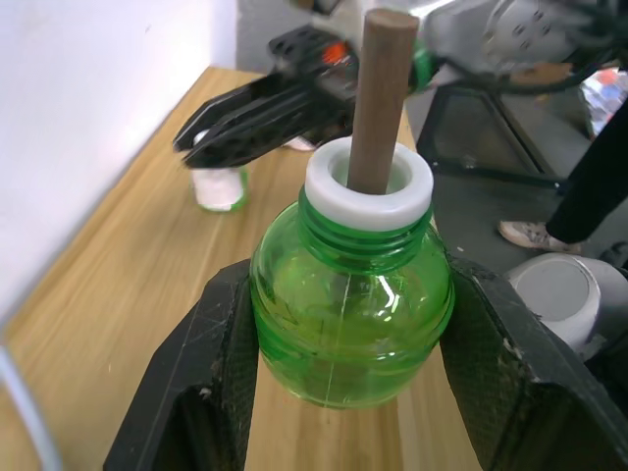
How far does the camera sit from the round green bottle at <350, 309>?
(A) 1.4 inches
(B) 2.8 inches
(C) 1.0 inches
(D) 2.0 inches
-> (B) 2.8 inches
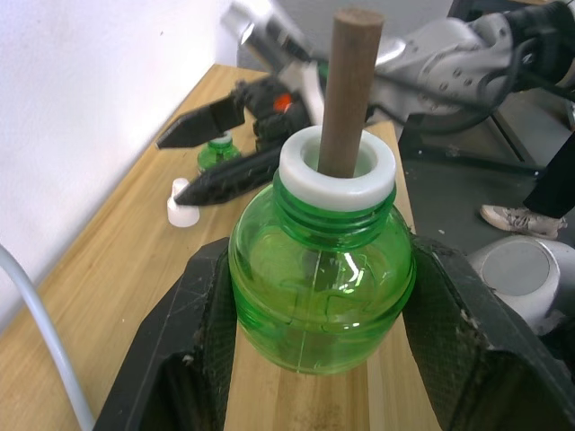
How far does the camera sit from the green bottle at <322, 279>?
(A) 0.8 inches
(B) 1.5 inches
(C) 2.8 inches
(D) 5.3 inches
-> (C) 2.8 inches
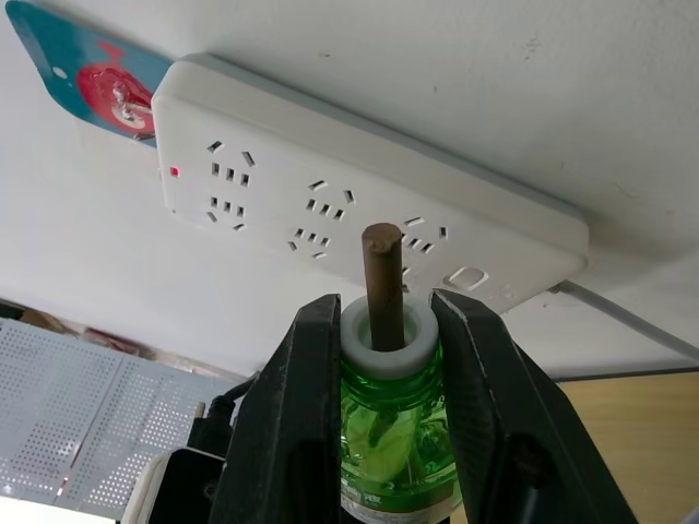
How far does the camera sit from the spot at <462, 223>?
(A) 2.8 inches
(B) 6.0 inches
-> (B) 6.0 inches
